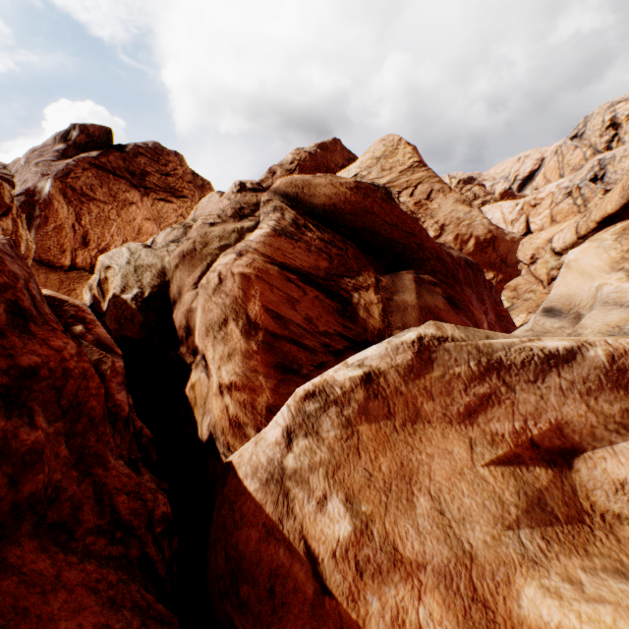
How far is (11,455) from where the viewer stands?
9.71 feet

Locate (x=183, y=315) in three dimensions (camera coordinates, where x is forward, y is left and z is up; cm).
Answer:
(989, 413, -5)

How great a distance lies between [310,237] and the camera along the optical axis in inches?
377

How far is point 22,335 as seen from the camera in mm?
3604

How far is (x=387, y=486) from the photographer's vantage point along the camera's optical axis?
370cm

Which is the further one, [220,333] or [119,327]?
[119,327]

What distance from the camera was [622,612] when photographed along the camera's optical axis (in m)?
2.79

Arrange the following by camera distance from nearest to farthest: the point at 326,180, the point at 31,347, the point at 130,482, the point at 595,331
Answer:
the point at 31,347, the point at 595,331, the point at 130,482, the point at 326,180

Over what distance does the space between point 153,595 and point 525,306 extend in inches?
1076

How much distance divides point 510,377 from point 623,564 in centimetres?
189

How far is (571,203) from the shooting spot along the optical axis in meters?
45.0

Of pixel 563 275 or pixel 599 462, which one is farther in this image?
pixel 563 275

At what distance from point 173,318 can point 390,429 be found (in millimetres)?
8757

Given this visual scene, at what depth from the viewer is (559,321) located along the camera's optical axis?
220 inches

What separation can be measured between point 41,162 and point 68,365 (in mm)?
32260

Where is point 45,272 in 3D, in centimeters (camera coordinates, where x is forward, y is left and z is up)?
(2428, 2075, 322)

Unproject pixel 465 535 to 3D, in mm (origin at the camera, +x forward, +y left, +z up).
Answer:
(3369, -1616, -2364)

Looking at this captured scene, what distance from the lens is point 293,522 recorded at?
11.9 ft

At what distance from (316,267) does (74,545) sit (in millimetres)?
7294

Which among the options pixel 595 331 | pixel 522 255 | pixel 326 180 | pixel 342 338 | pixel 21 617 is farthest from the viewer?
pixel 522 255

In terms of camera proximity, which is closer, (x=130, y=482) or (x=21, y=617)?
(x=21, y=617)

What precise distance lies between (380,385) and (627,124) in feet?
341

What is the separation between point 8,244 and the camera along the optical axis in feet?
14.4
